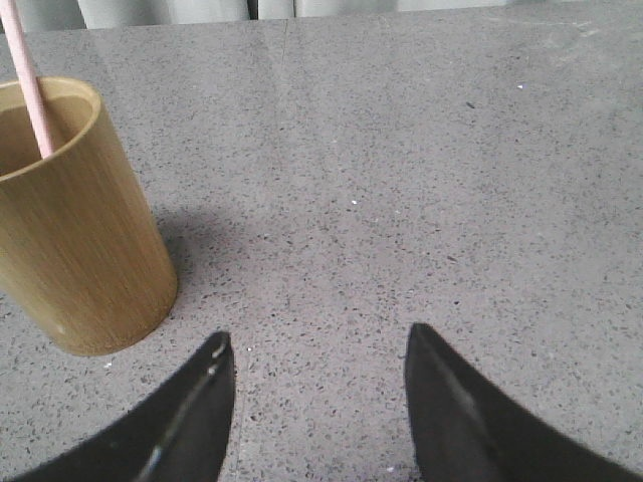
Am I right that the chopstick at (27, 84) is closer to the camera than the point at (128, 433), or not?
No.

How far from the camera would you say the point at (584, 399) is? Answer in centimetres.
~24.6 centimetres.

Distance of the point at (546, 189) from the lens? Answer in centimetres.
~34.8 centimetres.

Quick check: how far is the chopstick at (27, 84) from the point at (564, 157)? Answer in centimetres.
~34.7 centimetres.

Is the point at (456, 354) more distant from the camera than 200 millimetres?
No.

